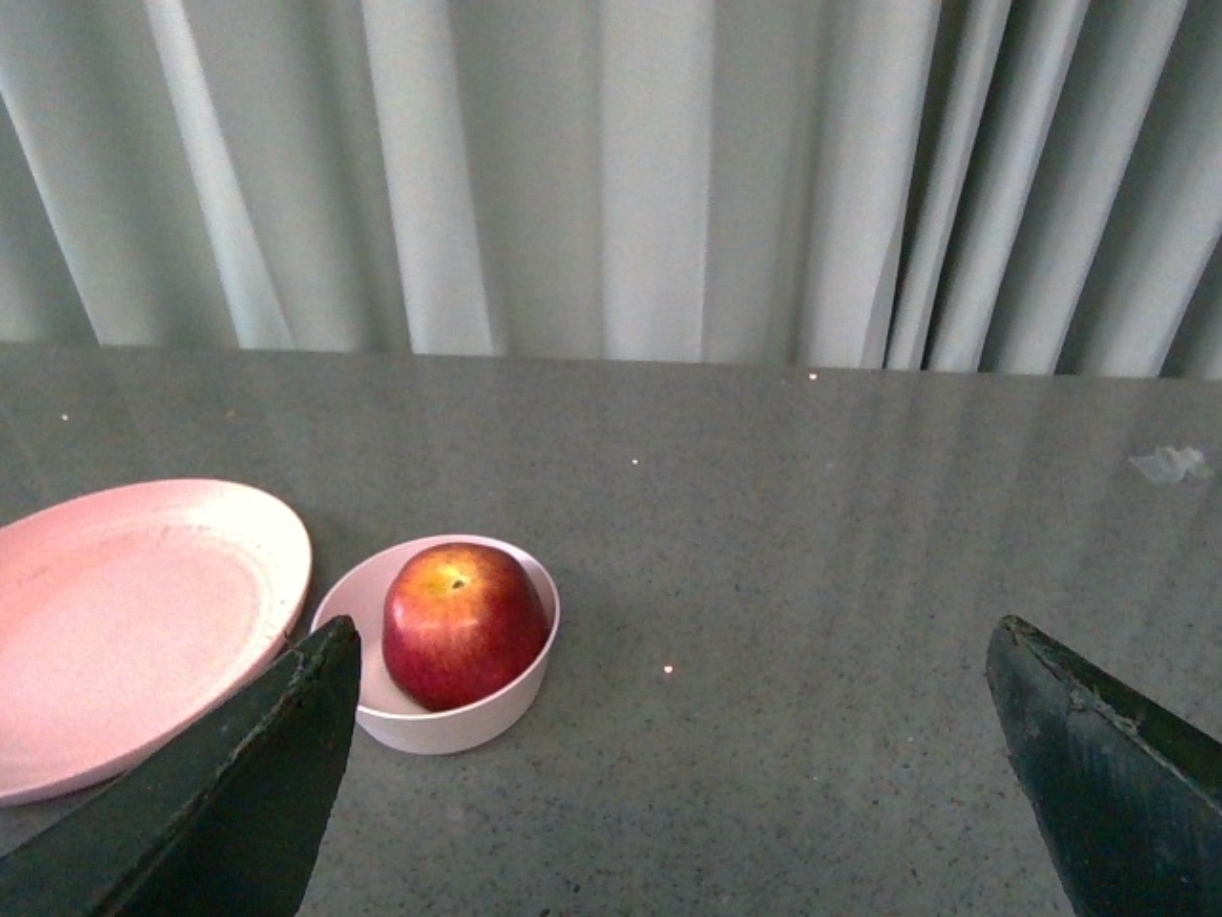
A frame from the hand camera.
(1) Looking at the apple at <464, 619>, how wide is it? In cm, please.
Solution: I'd put it at 7.6 cm.
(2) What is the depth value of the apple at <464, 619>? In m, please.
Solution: Approximately 0.342 m.
